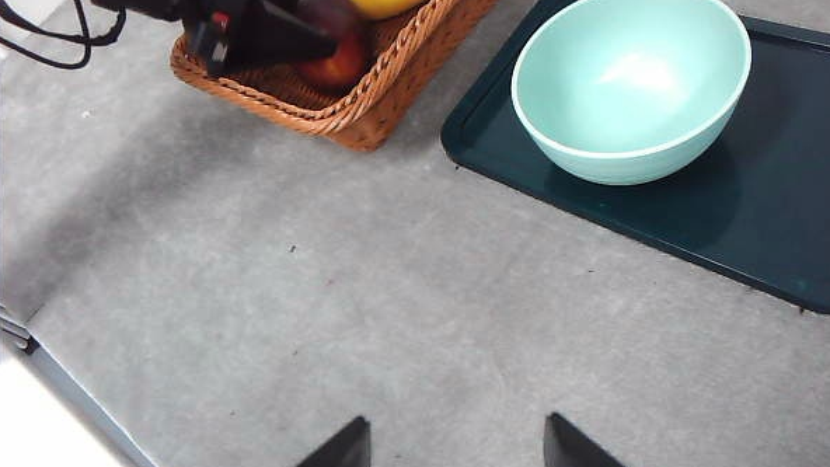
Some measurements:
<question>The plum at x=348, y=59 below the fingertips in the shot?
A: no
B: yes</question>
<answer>A</answer>
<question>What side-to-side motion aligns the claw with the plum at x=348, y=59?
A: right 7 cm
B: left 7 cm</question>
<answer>B</answer>
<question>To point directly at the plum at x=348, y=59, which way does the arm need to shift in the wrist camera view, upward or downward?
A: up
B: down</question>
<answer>A</answer>
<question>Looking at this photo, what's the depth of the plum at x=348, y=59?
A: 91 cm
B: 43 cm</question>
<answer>B</answer>
